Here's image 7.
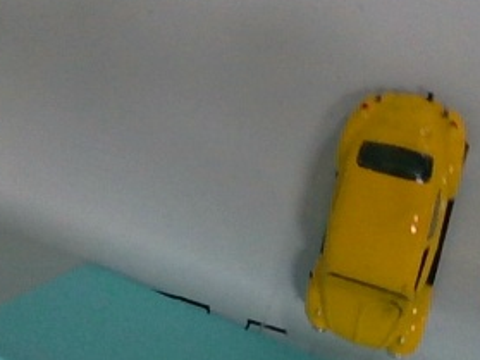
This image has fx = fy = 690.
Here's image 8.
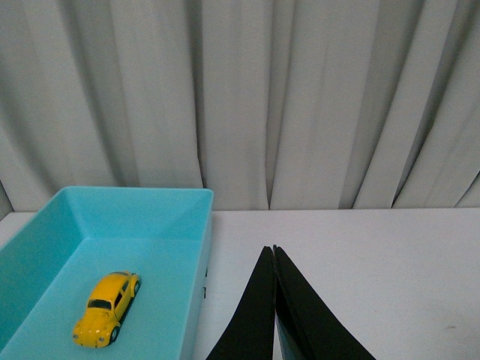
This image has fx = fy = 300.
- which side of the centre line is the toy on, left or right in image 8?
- Left.
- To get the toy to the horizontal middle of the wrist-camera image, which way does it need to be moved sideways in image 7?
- Left.
